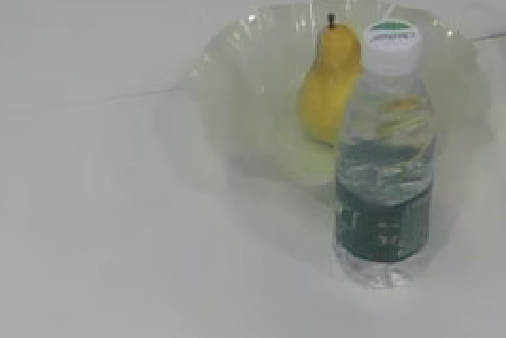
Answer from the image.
estimated width of the bottle (m):
0.054
the bottle distance from lens (m):
0.525
